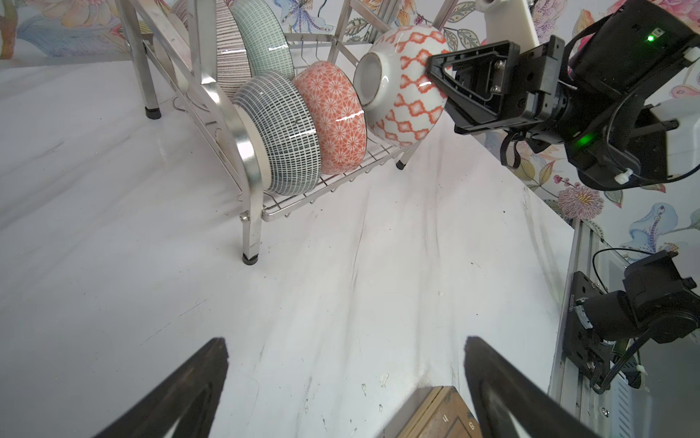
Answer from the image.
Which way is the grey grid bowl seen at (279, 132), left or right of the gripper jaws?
Left.
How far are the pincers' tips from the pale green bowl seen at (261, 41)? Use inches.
Approx. 11.4 inches.
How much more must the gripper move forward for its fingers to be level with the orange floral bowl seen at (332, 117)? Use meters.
Approx. 0.182 meters.
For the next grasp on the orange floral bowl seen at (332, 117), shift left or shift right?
Left.
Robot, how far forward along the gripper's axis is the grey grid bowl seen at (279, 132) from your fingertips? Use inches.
Approx. 5.6 inches.
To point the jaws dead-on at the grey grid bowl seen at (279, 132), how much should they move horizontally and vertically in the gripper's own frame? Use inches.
2.0 inches left, then 2.1 inches up.
